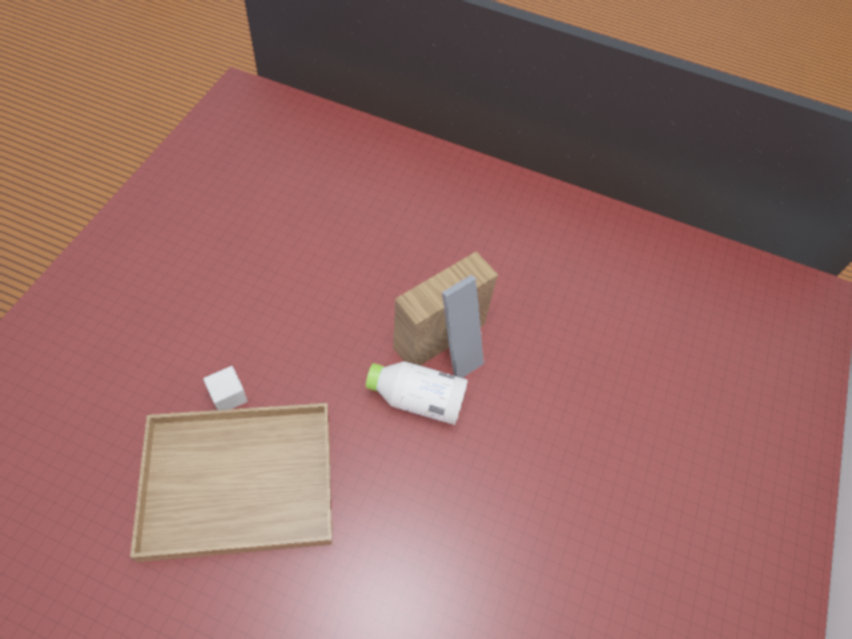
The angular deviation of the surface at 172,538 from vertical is 90 deg.
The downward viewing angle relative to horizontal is 58 deg.
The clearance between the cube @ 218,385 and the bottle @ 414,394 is 14.2cm.
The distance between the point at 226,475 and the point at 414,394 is 23.0cm.
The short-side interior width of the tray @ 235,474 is 15.1cm.
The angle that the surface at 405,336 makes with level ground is 90 deg.
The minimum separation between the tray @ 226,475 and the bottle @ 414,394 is 4.9cm.
